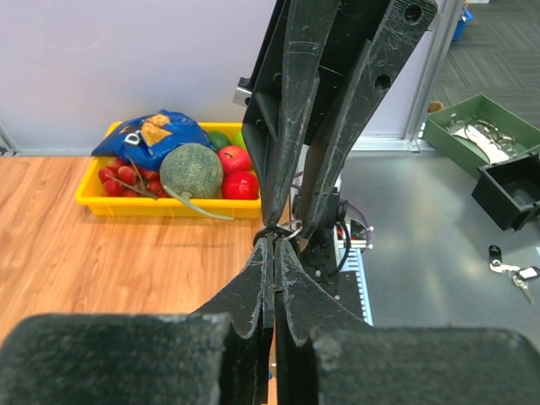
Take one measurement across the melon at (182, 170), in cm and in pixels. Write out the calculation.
Physical size ≈ 11.7 cm
Opposite edges: (160, 170), (222, 170)
Apparent size = 222 - 160 = 62 px
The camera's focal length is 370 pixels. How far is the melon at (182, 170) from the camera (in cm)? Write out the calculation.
Depth = focal length * physical size / apparent size = 370 * 11.7 / 62 = 69.8 cm
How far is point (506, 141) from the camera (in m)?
0.89
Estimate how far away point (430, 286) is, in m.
0.65
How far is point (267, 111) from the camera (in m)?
0.19
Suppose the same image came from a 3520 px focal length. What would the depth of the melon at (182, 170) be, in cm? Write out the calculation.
Depth = focal length * physical size / apparent size = 3520 * 11.7 / 62 = 664.3 cm
